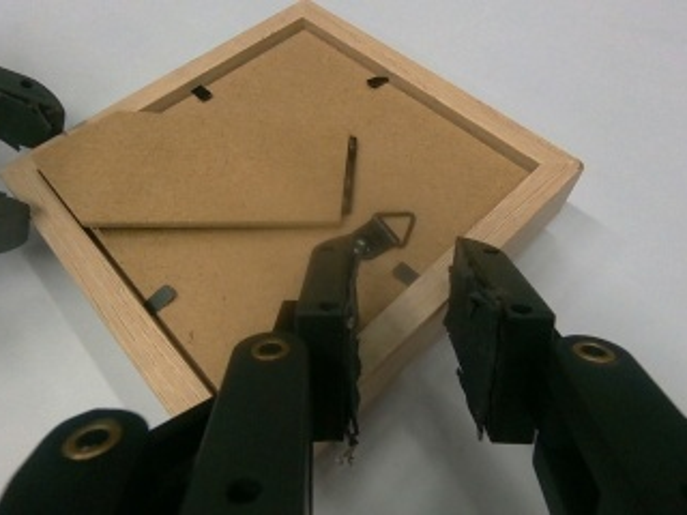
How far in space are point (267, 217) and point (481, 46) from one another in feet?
0.461

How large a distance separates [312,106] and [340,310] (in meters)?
0.097

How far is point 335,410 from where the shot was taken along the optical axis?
0.243ft

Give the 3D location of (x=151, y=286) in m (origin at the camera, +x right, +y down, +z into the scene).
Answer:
(-0.048, 0.007, 0.119)

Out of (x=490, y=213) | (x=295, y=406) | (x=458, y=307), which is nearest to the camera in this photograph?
(x=295, y=406)

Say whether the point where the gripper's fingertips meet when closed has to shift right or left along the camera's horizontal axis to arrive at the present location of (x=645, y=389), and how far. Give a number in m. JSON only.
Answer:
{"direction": "right", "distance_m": 0.025}

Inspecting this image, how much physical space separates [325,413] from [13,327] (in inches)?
4.79

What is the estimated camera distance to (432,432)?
122 mm

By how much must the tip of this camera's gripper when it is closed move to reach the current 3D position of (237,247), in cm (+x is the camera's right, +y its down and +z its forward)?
(-4.0, -0.9, 1.1)

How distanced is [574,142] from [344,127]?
9.0 cm

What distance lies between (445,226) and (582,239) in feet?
0.189

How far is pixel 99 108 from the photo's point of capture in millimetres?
196

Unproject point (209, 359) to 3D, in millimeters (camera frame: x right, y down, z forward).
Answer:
(-27, 21, 96)

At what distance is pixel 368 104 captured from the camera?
14.8 centimetres

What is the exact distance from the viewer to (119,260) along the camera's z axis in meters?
0.123

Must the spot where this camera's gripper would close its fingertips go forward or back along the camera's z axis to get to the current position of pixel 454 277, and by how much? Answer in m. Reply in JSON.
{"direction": "back", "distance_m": 0.019}

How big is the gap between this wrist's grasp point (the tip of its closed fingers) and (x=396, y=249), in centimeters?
1.1

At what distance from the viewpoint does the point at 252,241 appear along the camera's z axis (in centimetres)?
12.3

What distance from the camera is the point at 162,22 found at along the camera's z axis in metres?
0.226

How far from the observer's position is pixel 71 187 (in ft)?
0.421

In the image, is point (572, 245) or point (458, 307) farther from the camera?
point (572, 245)

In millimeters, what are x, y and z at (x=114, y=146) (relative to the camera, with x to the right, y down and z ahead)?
(-65, -31, 134)

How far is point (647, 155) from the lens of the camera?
0.165 meters

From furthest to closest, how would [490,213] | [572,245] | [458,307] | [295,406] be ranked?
1. [572,245]
2. [490,213]
3. [458,307]
4. [295,406]

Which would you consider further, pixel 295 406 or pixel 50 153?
pixel 50 153

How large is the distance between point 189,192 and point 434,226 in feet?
0.217

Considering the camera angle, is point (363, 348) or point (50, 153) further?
point (50, 153)
